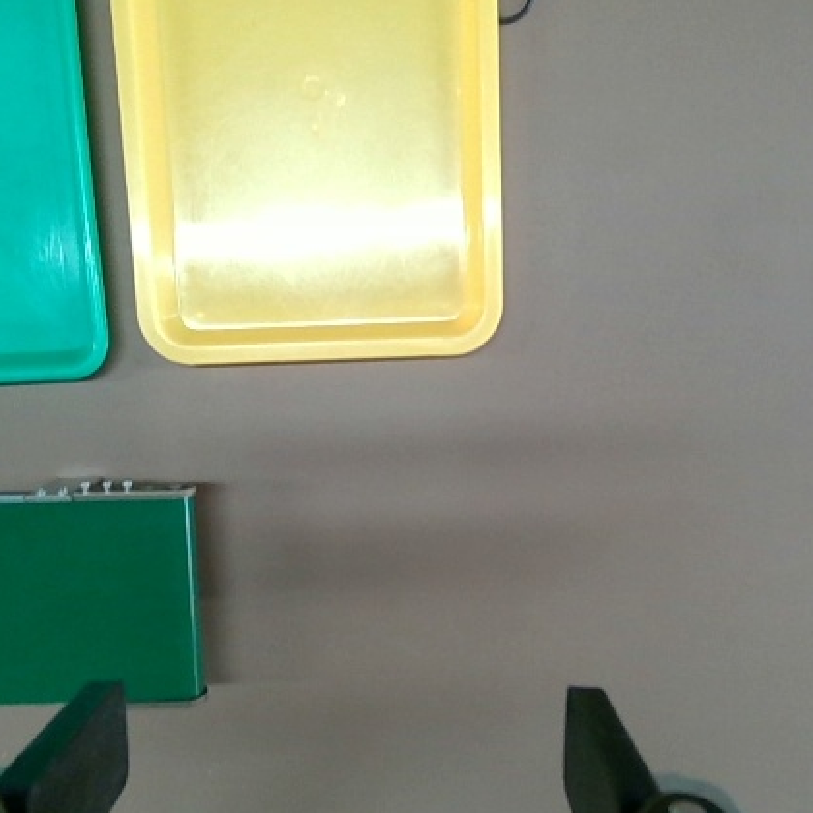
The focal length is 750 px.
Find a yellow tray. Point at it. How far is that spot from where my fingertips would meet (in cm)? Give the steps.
Where the fingertips would meet: pixel (352, 705), depth ≈ 16.4 cm
Yellow tray: pixel (312, 105), depth ≈ 54.5 cm
Forward = object depth - fingertip depth = 54.5 - 16.4 = 38.1 cm
Right of the fingertips ≈ -5.4 cm
Down from the fingertips ≈ -29.9 cm
Total distance = sqrt(forward^2 + right^2 + down^2) = sqrt(38.1^2 + (-5.4)^2 + (-29.9)^2) = 48.7 cm
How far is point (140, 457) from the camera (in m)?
0.58
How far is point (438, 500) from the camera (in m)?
0.59
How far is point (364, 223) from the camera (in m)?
0.56
